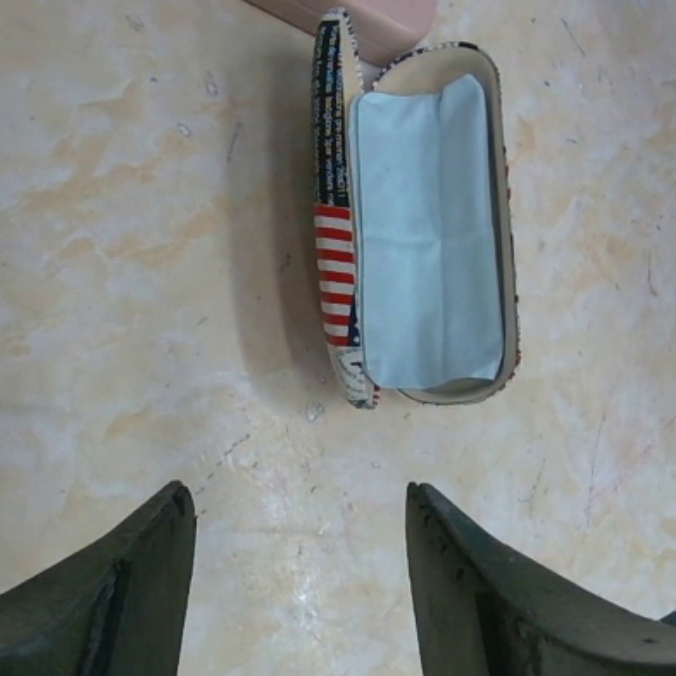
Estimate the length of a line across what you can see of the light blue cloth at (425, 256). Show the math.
Actual size ≈ 13.4 cm
Edge pixels: (413, 96), (436, 385)
Apparent size = √((436 − 413)² + (385 − 96)²) = 290 px
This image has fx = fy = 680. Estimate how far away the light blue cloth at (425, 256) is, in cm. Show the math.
Depth = focal length × actual size ÷ apparent size = 680 × 13.4 ÷ 290 = 31.4 cm
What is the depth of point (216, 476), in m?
0.275
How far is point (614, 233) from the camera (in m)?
0.382
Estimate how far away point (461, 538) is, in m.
0.109
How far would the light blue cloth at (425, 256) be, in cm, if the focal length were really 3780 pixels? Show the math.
Depth = focal length × actual size ÷ apparent size = 3780 × 13.4 ÷ 290 = 174.7 cm
